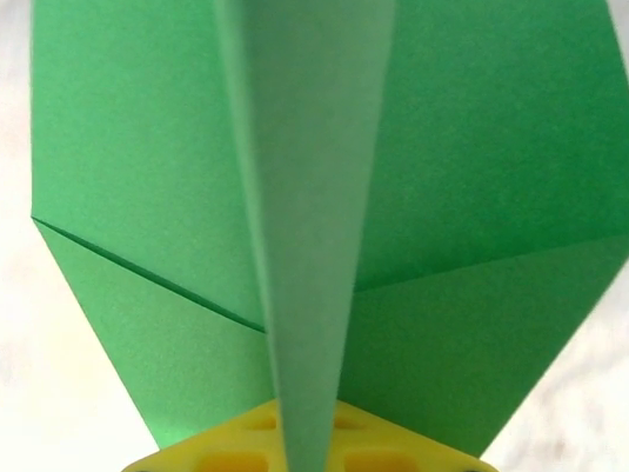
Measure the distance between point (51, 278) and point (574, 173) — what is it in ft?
0.482

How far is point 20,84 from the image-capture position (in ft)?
0.446

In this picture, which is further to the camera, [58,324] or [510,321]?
[58,324]

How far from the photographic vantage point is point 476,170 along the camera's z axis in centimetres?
7.7

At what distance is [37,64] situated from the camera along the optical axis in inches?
3.01

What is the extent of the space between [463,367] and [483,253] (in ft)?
0.070

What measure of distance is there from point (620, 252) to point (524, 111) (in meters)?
0.029

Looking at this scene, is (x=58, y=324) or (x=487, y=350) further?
(x=58, y=324)

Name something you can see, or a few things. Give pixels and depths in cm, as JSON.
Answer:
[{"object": "plain green paper plane", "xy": [492, 141], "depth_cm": 7.6}]

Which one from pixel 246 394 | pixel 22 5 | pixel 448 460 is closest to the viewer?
pixel 448 460

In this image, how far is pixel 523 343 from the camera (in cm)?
8.4

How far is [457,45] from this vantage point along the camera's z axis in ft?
0.241

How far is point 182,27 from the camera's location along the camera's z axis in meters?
0.072

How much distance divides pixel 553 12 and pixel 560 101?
0.044 feet

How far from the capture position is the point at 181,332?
8.5cm

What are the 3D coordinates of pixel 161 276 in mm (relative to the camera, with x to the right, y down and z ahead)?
(-28, 7, 82)

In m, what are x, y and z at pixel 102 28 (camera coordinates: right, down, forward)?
(-0.034, -0.033, 0.074)

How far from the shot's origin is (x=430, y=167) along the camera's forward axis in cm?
7.6
